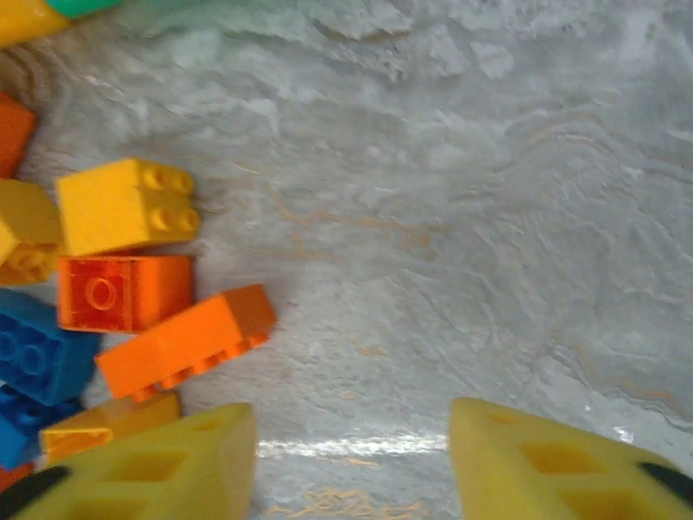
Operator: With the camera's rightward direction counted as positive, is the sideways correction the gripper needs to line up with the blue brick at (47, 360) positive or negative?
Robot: Negative.
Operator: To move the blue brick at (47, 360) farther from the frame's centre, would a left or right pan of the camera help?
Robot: Right.
